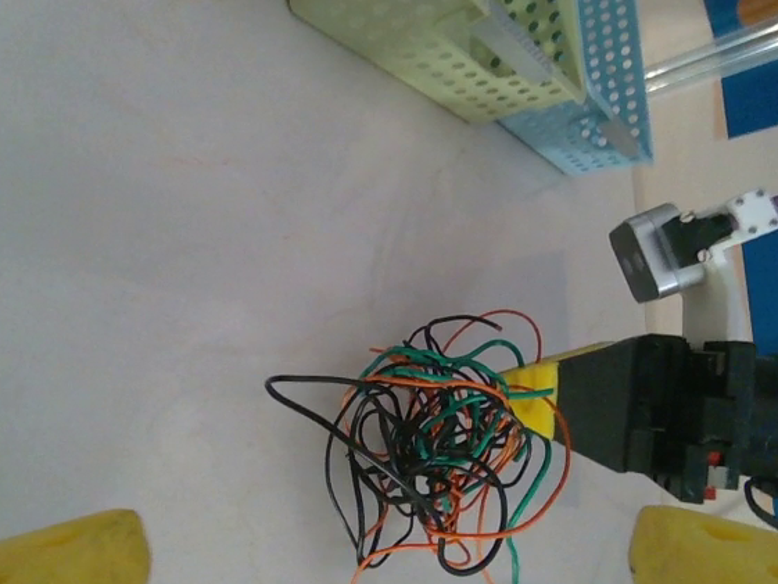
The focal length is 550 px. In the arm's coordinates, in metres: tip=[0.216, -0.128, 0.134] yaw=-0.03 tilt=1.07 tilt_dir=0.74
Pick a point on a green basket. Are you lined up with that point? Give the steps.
Green basket: pixel (491, 58)
Going straight down, the gripper lands at: (79, 499)
Error right in the picture ≈ 0.181 m
Error up in the picture ≈ 0.236 m
Picture right, in the arm's axes = (cos(yaw), sin(yaw)) = (cos(-0.03), sin(-0.03)) = (1.000, -0.030)
Picture up, in the arm's axes = (-sin(yaw), cos(yaw)) = (0.030, 1.000)
Move = error right × picture right + error up × picture up = 0.181 × (1.000, -0.030) + 0.236 × (0.030, 1.000) = (0.188, 0.231) m
Target = tip + move = (0.216, -0.128) + (0.188, 0.231) = (0.404, 0.103) m
Length of the move = √(0.188² + 0.231²) = 0.298 m
Lined up (within 0.02 m)? 0.298 ≥ 0.02, so no
